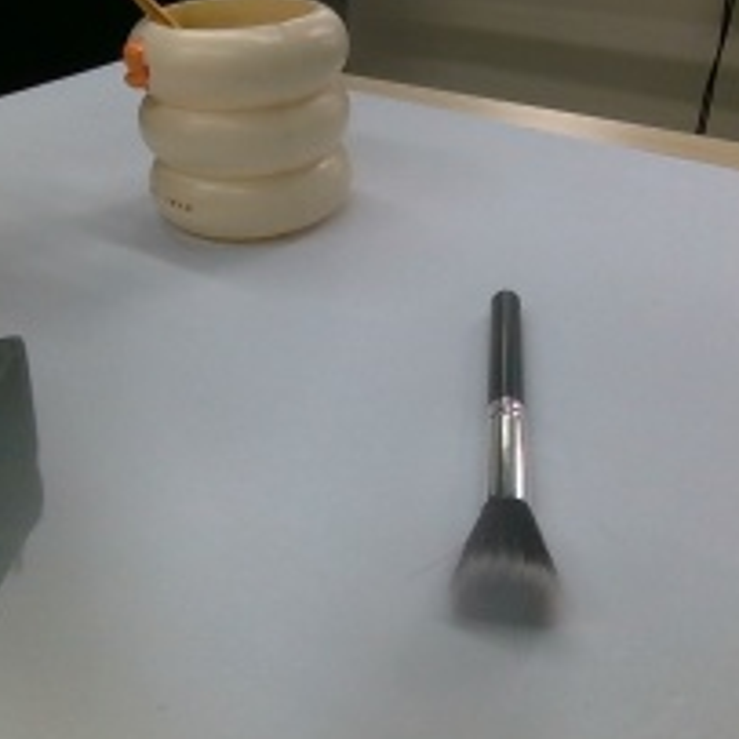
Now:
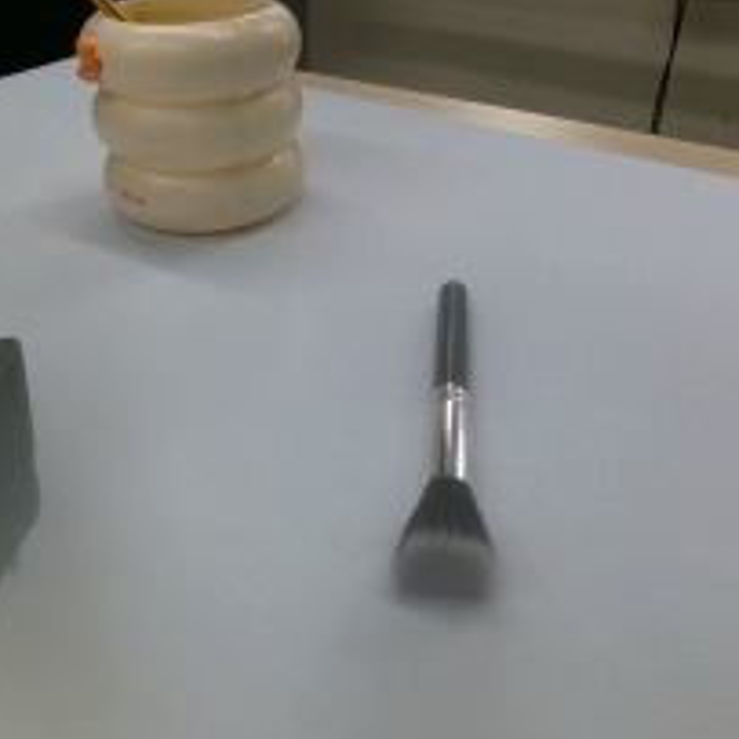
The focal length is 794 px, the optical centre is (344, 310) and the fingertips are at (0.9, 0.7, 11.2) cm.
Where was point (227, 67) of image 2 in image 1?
[275, 71]
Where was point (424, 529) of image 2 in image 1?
[484, 552]
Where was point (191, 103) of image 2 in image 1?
[238, 108]
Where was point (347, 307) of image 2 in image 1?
[397, 316]
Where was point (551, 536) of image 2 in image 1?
[615, 560]
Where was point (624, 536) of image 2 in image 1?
[691, 561]
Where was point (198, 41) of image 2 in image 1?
[245, 46]
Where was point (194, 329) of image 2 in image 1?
[241, 338]
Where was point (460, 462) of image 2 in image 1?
[518, 481]
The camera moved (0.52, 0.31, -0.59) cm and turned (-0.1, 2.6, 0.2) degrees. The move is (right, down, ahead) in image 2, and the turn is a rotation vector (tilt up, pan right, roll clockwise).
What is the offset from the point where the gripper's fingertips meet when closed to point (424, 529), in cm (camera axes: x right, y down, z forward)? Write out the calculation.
In image 1: (484, 552)
Lens distortion: small
Without the rotation = (484, 552) rotated by (0.1, -2.6, -0.2) degrees = (448, 548)
Disparity in x = 448 - 424 = 24 px
Pixels from centre = 448 - 344 = 104 px
Depth = (focal length * move right - pixels from centre * move ahead) / disparity = (794 * 0.52 - 104 * (-0.59)) / 24 = (412.88 - (-61.36)) / 24 = 474.24 / 24 = 19.8 cm
Right of the camera = (x - centre x) * depth / focal length = (424 - 344) * 19.8 / 794 = 2.0 cm
Down from the camera = (y - centre y) * depth / focal length = (529 - 310) * 19.8 / 794 = 5.5 cm
Offset = (right, down, depth) - fingertips = (2.0, 5.5, 19.8) - (0.9, 0.7, 11.2) = (1.1, 4.8, 8.6) cm
Between the fingers? no
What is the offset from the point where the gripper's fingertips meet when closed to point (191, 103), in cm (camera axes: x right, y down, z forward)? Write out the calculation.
In image 1: (238, 108)
Lens distortion: small
Without the rotation = (238, 108) rotated by (0.1, -2.6, -0.2) degrees = (200, 106)
Disparity in x = 200 - 191 = 9 px, too small to triangulate
Depth ~ 34.8 cm
Right of the camera = (x - centre x) * depth / focal length = (191 - 344) * 34.8 / 794 = -6.7 cm
Down from the camera = (y - centre y) * depth / focal length = (103 - 310) * 34.8 / 794 = -9.1 cm
Offset = (right, down, depth) - fingertips = (-6.7, -9.1, 34.8) - (0.9, 0.7, 11.2) = (-7.6, -9.8, 23.6) cm
Between the fingers? no
